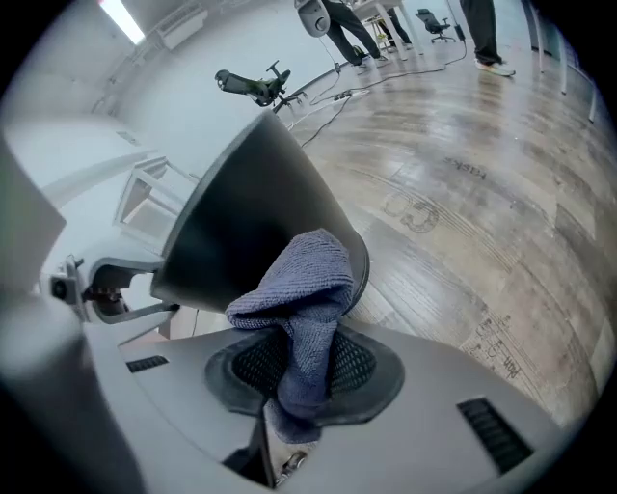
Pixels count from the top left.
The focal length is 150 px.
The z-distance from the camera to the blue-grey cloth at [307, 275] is 7.2 centimeters.
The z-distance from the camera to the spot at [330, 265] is 7.5 centimeters.
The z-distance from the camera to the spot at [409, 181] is 26.4 centimeters.
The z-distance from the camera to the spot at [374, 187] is 31.0 centimeters.
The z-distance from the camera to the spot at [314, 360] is 7.8 centimeters.
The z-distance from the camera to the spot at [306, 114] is 93.7 centimeters.
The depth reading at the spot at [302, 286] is 6.9 centimeters.
